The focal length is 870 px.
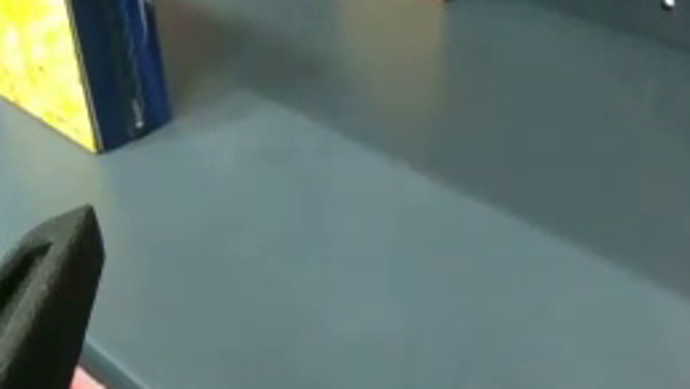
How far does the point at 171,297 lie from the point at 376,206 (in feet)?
0.283

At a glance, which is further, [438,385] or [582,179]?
[582,179]

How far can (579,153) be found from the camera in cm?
36.5

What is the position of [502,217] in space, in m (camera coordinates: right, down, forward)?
(0.059, 0.009, 0.326)

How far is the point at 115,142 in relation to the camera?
366mm

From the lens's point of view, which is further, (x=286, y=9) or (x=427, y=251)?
(x=286, y=9)

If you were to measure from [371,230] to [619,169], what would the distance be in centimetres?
11.2

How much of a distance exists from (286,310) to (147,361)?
0.047 metres

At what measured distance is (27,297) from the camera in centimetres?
10.1

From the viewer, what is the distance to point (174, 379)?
0.260m

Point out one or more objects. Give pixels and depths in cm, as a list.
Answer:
- shelf board (438, 294): 29.0 cm

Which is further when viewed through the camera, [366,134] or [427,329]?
[366,134]

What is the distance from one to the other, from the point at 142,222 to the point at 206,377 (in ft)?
0.278

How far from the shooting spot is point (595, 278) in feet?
0.974

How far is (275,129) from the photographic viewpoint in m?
0.379

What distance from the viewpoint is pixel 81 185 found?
0.348 metres

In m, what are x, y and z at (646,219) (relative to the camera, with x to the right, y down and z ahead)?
(0.115, 0.010, 0.326)

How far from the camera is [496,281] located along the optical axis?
29.6cm
